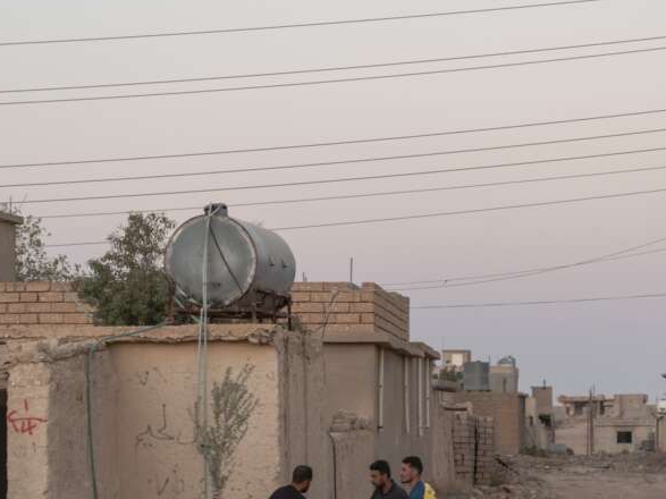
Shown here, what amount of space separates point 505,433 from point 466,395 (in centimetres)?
264

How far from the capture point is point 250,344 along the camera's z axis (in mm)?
18337

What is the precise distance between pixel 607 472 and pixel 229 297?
1399 inches

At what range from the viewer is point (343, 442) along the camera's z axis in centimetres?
2150

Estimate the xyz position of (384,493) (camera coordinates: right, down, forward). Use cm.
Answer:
(53, 254, 1540)

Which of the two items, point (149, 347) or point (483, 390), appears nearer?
point (149, 347)

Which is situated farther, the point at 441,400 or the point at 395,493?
the point at 441,400

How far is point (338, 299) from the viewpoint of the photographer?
26854 millimetres

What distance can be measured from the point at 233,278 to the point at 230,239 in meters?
0.51

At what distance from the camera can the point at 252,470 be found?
18.3 meters

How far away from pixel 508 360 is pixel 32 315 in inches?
2204

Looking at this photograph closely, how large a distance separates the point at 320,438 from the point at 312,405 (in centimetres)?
66

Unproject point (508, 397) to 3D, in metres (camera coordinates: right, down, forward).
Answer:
(6.89, 5.80, 58.12)

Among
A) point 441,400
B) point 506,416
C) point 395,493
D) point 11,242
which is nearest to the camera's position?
point 395,493

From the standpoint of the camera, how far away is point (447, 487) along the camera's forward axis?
34562 mm

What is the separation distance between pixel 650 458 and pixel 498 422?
769 centimetres

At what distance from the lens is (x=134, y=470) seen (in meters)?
18.7

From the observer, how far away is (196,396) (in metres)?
18.5

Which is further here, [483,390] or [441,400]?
[483,390]

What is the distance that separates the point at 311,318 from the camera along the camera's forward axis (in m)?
26.6

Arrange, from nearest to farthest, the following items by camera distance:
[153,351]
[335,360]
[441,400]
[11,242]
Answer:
1. [153,351]
2. [335,360]
3. [11,242]
4. [441,400]

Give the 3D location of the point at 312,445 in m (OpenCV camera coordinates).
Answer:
(-0.27, 2.62, 19.95)

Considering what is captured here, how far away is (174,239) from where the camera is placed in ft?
63.7
